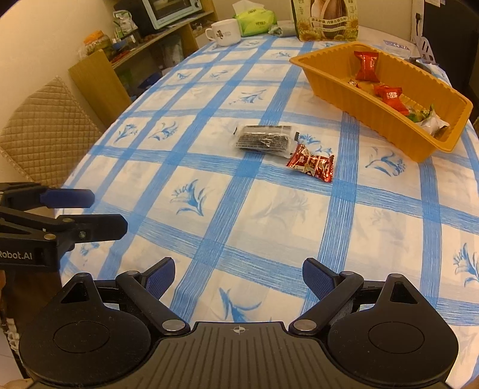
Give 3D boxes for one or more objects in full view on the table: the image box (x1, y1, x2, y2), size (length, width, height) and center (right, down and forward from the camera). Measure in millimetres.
1. clear plastic snack packet: [234, 125, 299, 158]; [84, 43, 22]; [33, -68, 287] mm

